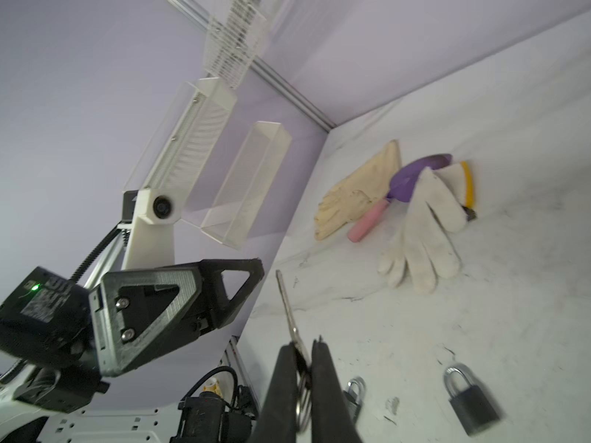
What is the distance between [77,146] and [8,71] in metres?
0.175

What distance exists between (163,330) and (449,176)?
382 mm

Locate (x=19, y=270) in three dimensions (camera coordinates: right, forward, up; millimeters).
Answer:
(-609, 567, -101)

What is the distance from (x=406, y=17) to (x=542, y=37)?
0.208 m

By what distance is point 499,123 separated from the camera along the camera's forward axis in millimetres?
339

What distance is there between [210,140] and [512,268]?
59.8 cm

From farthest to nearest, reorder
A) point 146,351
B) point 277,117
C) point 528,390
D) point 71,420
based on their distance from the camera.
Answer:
point 277,117, point 71,420, point 528,390, point 146,351

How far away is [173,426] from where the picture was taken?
1.394 ft

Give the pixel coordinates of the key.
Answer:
[284,303]

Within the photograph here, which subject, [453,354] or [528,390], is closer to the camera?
[528,390]

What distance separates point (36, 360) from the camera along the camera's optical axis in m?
0.217

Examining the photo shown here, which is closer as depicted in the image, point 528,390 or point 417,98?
point 528,390

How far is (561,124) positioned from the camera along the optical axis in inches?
10.82

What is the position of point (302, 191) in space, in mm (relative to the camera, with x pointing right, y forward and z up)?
(24, 850, 98)

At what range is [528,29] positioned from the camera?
0.363 m

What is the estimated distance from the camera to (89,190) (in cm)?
60.6

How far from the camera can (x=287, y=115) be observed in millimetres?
812

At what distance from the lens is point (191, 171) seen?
0.583 m

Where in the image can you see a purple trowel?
(414, 173)
